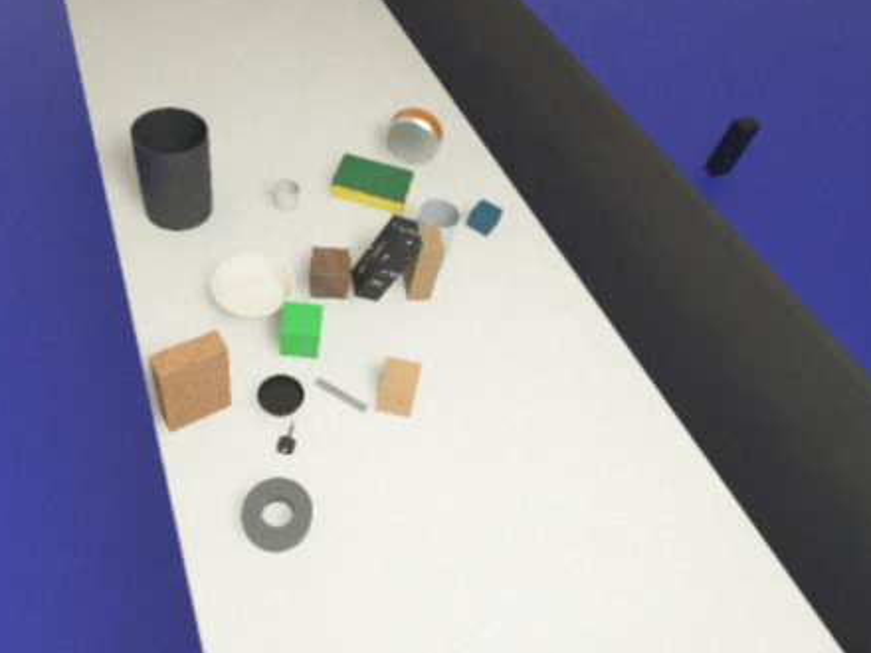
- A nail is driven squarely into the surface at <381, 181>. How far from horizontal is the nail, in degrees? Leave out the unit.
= 90
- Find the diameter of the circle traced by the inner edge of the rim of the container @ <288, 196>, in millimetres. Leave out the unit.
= 35
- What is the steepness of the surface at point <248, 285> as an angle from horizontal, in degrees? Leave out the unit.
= 0
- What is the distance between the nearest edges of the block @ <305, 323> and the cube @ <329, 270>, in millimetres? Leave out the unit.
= 45
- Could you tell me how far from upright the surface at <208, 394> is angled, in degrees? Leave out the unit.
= 0
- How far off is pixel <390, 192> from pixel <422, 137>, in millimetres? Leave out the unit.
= 109
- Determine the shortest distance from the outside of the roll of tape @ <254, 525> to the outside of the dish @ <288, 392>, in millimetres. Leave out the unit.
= 74
